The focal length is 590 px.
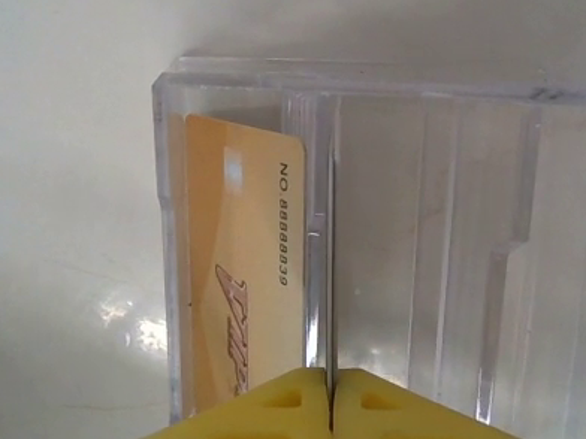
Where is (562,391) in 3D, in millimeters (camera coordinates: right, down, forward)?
(71, 46, 153)

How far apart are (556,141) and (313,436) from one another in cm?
10.0

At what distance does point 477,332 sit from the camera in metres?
0.154

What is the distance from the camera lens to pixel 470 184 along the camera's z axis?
0.473ft

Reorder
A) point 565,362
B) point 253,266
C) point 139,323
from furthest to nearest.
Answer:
point 139,323, point 565,362, point 253,266

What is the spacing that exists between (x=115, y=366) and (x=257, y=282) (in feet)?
0.258

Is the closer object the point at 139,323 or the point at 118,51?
the point at 118,51

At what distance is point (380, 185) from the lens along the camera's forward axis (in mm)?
150

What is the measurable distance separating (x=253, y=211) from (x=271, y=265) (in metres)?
0.012

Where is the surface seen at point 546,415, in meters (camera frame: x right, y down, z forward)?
(0.068, 0.053, 0.156)

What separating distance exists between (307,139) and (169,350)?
0.077 metres

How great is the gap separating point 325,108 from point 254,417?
0.090m

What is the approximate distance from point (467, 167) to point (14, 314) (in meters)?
0.144

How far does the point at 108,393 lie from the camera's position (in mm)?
188

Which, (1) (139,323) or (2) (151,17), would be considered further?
(1) (139,323)

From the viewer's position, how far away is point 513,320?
0.151m

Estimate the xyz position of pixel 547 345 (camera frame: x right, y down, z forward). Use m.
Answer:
(0.066, 0.033, 0.151)

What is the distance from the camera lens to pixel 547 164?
0.139 m

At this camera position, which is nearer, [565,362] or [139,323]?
[565,362]

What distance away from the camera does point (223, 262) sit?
5.46 inches

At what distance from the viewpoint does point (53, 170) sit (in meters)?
0.171

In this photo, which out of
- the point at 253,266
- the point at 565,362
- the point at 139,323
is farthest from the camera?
the point at 139,323

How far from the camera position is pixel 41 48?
16.2 centimetres
